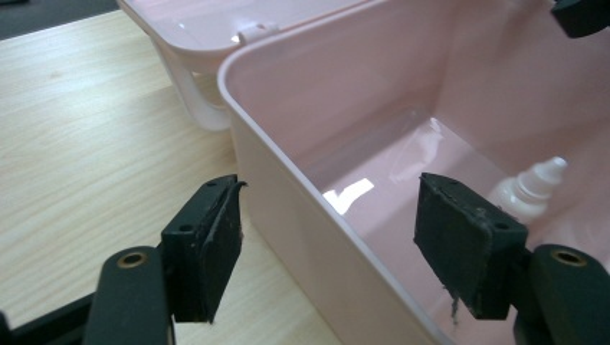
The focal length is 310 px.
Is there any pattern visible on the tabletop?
Yes, it has a pale wood grain with faint streaks running along it.
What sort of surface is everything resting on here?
A light wood-grain tabletop
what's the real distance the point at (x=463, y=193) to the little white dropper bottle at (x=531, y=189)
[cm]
Around 19.0 cm.
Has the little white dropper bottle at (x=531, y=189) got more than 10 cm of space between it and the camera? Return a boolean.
True
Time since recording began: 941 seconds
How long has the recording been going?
941 seconds
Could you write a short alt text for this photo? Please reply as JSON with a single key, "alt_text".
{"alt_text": "Black gripper fingers on either side of the wall of an open pink plastic box with a small white bottle inside."}
